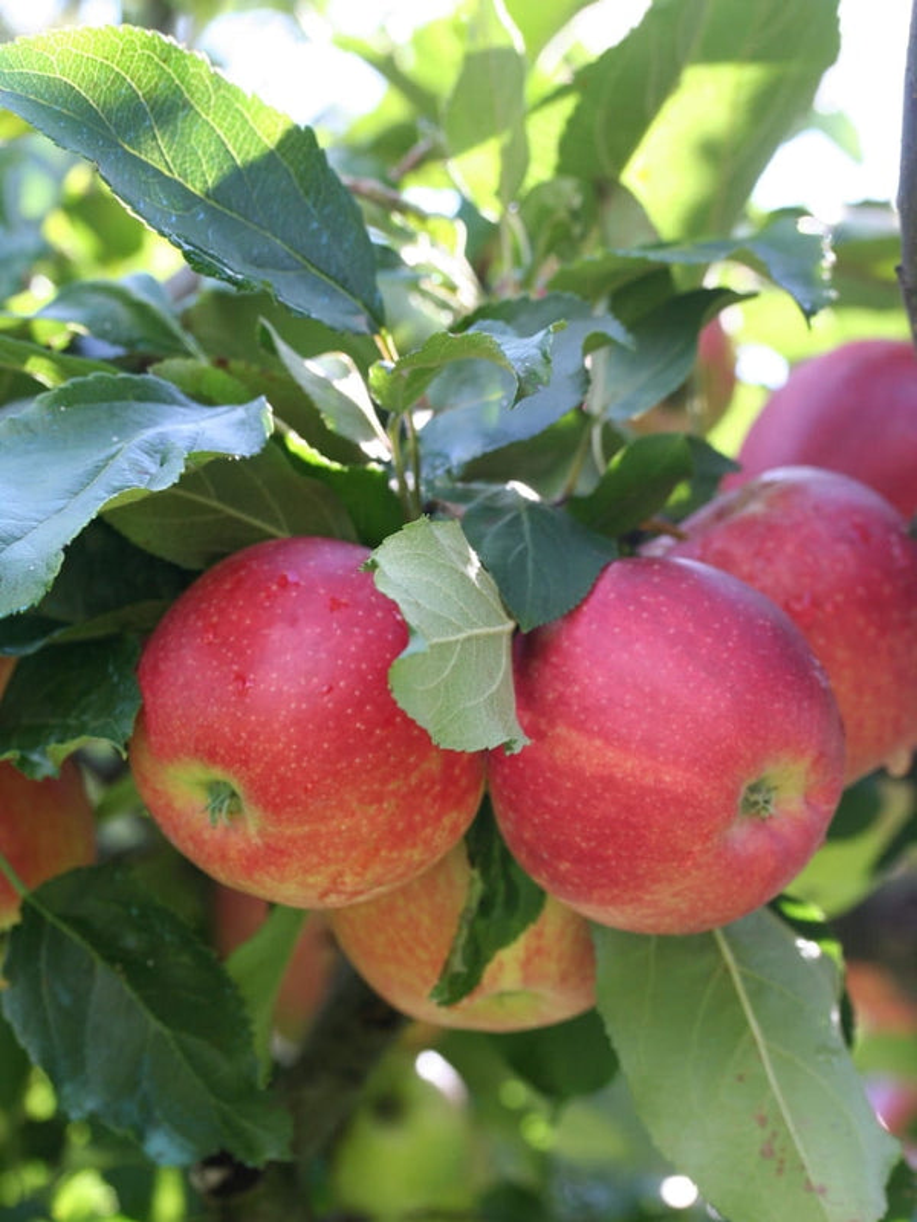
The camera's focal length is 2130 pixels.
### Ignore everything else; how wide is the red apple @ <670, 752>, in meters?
Approximately 0.074 m.

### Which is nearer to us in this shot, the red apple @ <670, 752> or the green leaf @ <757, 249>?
I'd say the red apple.

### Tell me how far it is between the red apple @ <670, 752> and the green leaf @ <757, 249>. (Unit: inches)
Estimated: 5.1 in.

